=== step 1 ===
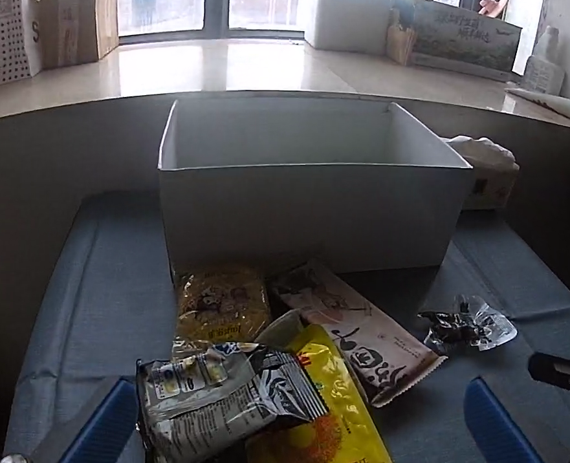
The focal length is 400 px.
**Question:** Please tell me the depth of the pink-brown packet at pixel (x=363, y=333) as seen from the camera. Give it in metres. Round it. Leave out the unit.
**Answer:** 0.30

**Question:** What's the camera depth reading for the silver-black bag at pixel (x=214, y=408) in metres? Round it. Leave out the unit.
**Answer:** 0.23

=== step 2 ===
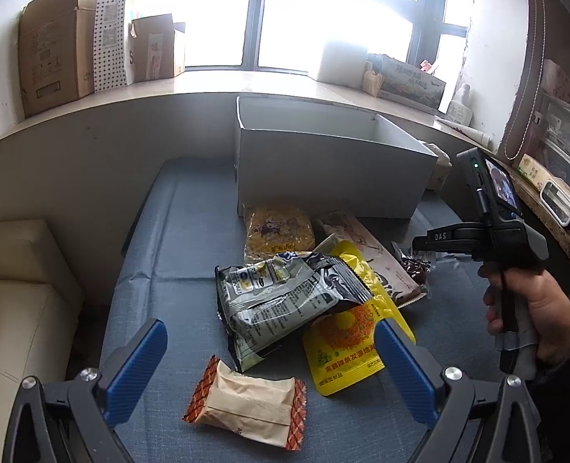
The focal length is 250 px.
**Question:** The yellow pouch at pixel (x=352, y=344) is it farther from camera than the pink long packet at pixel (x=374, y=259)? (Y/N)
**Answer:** N

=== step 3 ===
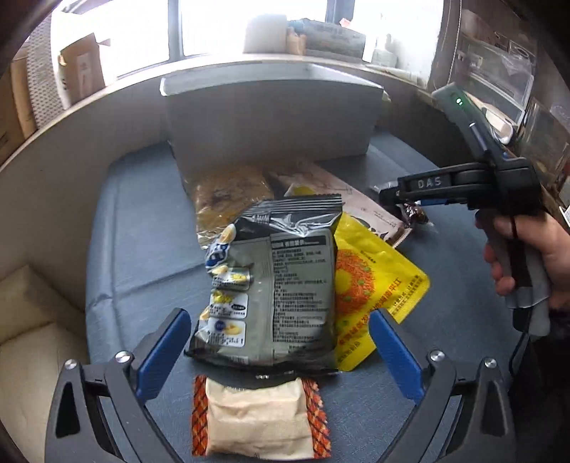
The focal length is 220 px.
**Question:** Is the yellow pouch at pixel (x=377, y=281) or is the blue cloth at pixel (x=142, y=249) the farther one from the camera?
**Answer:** blue cloth

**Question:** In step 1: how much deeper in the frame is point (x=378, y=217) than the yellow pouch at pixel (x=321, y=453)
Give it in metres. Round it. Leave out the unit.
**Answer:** 0.15

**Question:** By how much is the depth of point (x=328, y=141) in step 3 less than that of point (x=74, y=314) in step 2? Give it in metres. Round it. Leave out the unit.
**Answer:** 0.27

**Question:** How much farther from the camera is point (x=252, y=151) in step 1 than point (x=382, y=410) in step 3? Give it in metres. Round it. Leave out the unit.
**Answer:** 0.41

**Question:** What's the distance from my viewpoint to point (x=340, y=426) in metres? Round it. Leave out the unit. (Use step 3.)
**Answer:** 0.11

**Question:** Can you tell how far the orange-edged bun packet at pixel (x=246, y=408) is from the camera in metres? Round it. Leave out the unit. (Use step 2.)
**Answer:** 0.14

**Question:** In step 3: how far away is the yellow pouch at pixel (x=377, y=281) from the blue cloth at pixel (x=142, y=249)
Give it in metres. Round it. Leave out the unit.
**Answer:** 0.21

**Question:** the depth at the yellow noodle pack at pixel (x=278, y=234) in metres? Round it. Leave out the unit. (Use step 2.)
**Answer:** 0.28

